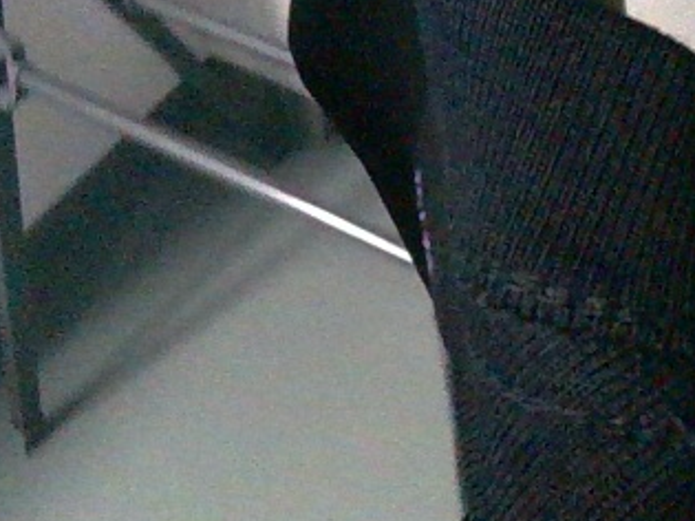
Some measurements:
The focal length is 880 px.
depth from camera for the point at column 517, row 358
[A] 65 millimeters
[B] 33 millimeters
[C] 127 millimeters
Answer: A
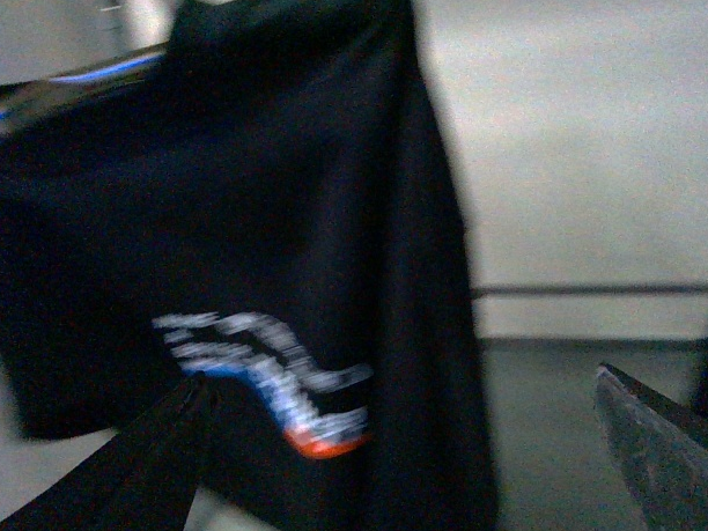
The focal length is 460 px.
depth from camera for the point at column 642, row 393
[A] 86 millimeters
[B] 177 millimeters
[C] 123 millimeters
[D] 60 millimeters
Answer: A
